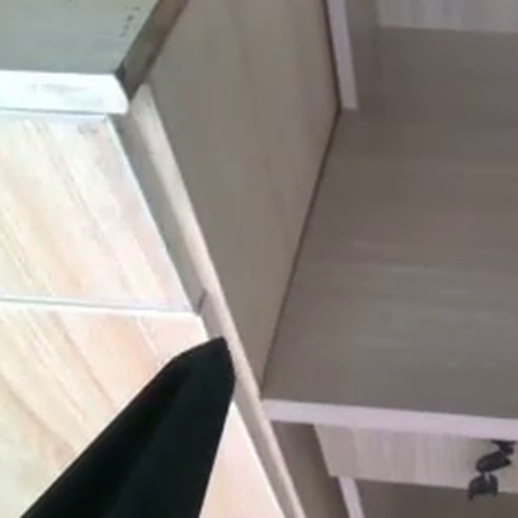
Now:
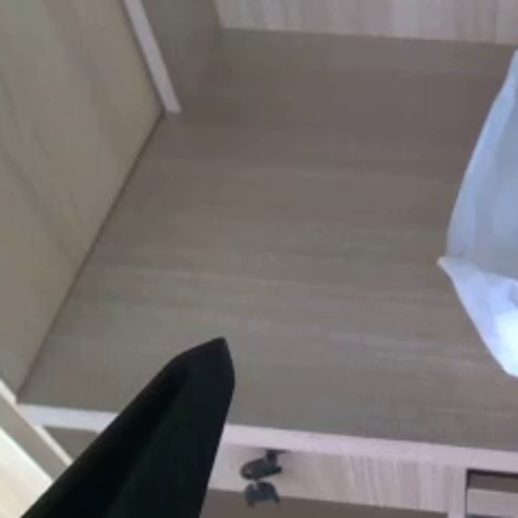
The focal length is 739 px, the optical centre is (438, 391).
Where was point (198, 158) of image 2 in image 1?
[385, 154]
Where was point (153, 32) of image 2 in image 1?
[348, 28]
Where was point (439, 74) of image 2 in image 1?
out of view
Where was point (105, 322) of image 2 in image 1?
[331, 316]
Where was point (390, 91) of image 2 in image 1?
out of view
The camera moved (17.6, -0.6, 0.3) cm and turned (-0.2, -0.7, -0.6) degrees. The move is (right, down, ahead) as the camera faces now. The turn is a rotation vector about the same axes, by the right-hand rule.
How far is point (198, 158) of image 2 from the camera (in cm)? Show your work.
Same point in image 1: (385, 154)
Lens distortion: small
Corrected for the turn = (385, 154) rotated by (0.2, 0.7, 0.6) degrees = (397, 151)
Shift in x = 397 - 198 = 199 px
Pixels from centre = 397 - 438 = -41 px
Depth = (focal length · move right - pixels from centre · move ahead) / shift = (739 · 17.6 - (-41) · 0.3) / 199 = (13006.4 - (-12.3)) / 199 = 13018.7 / 199 = 65.4 cm
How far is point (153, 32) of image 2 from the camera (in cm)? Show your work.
Same point in image 1: (348, 28)
Lens distortion: small
Corrected for the turn = (348, 28) rotated by (0.2, 0.7, 0.6) degrees = (361, 24)
Shift in x = 361 - 153 = 208 px
Pixels from centre = 361 - 438 = -77 px
Depth = (focal length · move right - pixels from centre · move ahead) / shift = (739 · 17.6 - (-77) · 0.3) / 208 = (13006.4 - (-23.1)) / 208 = 13029.5 / 208 = 62.6 cm
